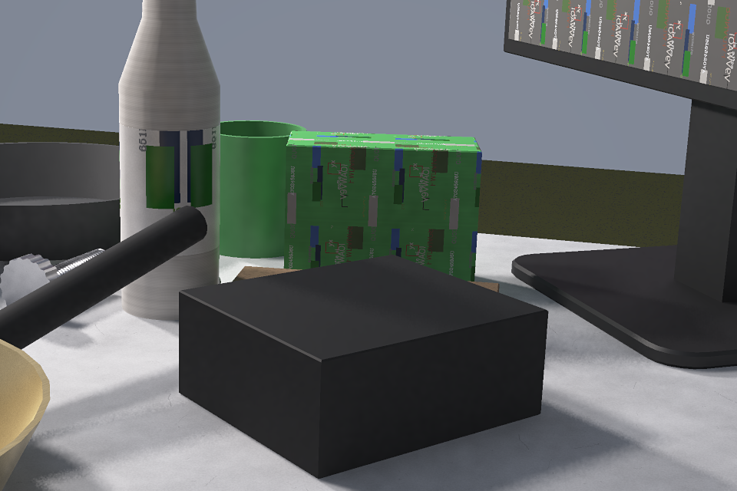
- Looking at this photo, what's the depth of the box seen at (382, 199)? In centimeters, please. Answer in JSON.
- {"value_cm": 81.3}
- Tell me if the surface at (80, 141) is beyond 270 cm from the camera. Answer in JSON.
- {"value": true}
- Give the depth of the mug seen at (253, 188) relative to the camera. In centimeters, please. Answer in JSON.
- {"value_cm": 89.0}
- Now find how far the mug seen at (253, 188) is from the box seen at (382, 199). In centimeters, please. Answer in JSON.
- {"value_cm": 11.9}
- Please compare the surface at (253, 246) and the surface at (303, 383) and say which is nearer to the camera. Answer in JSON.
- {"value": "surface at (303, 383)"}
- At what distance from the camera does the surface at (96, 179) appear? In centimeters, please. Answer in JSON.
- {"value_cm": 105.6}
- camera to the surface at (647, 427) distance pls
In centimeters, please. Answer in JSON.
- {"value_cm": 62.4}
- What is the depth value of the surface at (649, 62)? In centimeters, please. Answer in JSON.
- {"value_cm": 84.9}
